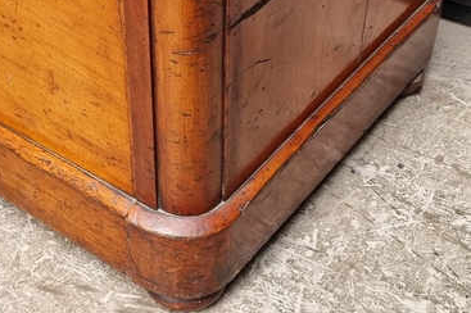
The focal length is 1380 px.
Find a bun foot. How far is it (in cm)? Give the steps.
Position in the image: (186, 302)
Opposite edges: (157, 302), (222, 294)
Size in the image = sqrt((222 - 157)^2 + (302 - 294)^2) = 65 px
Actual size: about 7.6 cm
Distance from the camera = focal length * actual size / size in the image = 1380 * 7.6 / 65 = 161.4 cm
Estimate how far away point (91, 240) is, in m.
1.623
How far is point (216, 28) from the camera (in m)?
1.362
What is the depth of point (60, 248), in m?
1.708
